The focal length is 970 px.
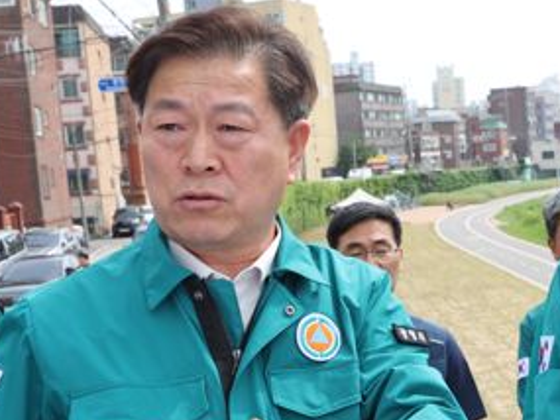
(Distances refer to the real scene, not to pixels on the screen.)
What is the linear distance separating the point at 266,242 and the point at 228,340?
0.22 metres

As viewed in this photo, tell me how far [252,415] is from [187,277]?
27cm

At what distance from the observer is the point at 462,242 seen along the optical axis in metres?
40.8

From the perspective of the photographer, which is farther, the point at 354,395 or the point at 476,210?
the point at 476,210

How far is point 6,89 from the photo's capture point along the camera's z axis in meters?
46.5

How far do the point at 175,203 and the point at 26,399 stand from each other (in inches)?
16.4

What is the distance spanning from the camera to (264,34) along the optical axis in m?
1.87

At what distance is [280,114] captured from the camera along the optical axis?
1.85 meters

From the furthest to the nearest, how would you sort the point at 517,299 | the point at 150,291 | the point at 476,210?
1. the point at 476,210
2. the point at 517,299
3. the point at 150,291

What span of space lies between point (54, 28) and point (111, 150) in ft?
27.4

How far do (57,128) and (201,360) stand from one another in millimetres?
49200

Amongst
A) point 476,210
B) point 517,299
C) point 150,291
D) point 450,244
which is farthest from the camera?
point 476,210

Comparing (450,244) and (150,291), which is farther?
(450,244)

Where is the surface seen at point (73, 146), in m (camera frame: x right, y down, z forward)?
(-10.85, -3.24, 56.03)

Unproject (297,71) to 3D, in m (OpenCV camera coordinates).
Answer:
(0.04, -0.25, 1.88)

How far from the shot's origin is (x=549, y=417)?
71.7 inches

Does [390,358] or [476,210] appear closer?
[390,358]

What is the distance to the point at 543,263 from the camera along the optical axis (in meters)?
30.7

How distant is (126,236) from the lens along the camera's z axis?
46783mm

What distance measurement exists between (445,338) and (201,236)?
1.58 metres

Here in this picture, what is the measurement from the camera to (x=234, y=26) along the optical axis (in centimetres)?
183

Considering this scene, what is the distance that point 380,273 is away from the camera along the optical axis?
193cm

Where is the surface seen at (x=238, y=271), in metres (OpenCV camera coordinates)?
(-0.07, 0.12, 1.84)
